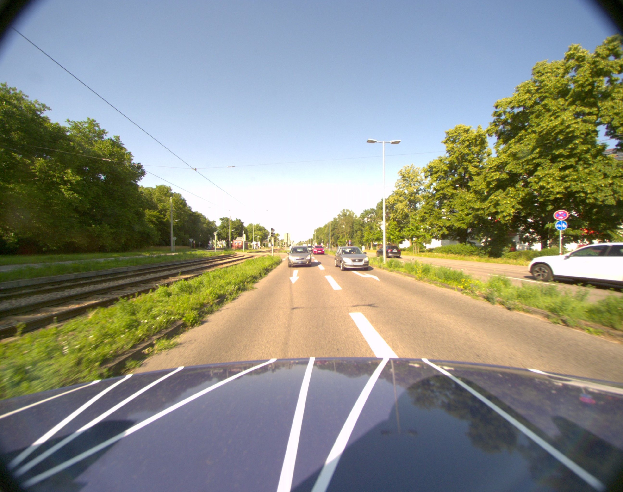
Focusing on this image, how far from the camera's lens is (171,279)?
10.8 m

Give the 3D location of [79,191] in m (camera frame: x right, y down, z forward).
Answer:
(-30.10, -7.36, 28.27)

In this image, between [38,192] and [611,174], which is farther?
[38,192]

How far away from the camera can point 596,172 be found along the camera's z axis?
15002 millimetres

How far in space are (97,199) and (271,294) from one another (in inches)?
1620

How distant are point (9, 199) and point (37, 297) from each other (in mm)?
26164

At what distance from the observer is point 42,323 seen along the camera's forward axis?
475 centimetres

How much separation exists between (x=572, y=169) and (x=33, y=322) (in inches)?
1185

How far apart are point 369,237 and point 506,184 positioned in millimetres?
34780

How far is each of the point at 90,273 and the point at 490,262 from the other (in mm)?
26952

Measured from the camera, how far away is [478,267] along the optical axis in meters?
15.8

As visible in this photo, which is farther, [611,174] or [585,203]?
[585,203]

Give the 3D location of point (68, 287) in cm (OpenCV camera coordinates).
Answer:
(-963, 155, 862)

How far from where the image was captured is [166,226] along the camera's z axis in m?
69.6

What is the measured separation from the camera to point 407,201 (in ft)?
134

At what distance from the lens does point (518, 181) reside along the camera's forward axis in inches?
814

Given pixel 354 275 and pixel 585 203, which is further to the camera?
pixel 585 203

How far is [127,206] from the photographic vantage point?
125ft

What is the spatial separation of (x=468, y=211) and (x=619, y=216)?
480 inches

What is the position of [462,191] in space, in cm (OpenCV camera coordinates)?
(2038, -778, 2986)

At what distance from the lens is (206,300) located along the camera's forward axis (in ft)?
18.3

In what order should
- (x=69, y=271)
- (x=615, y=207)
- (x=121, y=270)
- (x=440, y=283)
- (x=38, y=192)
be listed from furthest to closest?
(x=38, y=192) → (x=615, y=207) → (x=121, y=270) → (x=69, y=271) → (x=440, y=283)

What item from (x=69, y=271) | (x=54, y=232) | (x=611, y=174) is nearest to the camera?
(x=69, y=271)
